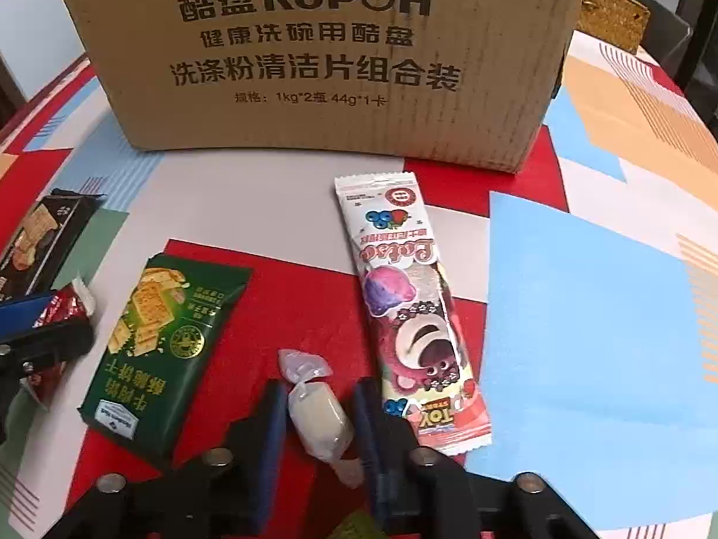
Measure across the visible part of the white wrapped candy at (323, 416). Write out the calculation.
Physical span ≈ 1.8 cm
Endpoints: (294, 428), (343, 409)
Span in the image = √((343 − 294)² + (428 − 409)²) = 53 px
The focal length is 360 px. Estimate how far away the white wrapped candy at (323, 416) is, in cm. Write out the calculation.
Distance = focal length × physical span / span in the image = 360 × 1.8 / 53 = 12.2 cm
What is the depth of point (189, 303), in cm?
14.2
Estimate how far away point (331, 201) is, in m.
0.171
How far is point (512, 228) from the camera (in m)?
0.157
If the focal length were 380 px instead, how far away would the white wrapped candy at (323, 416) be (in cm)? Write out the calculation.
Distance = focal length × physical span / span in the image = 380 × 1.8 / 53 = 12.9 cm
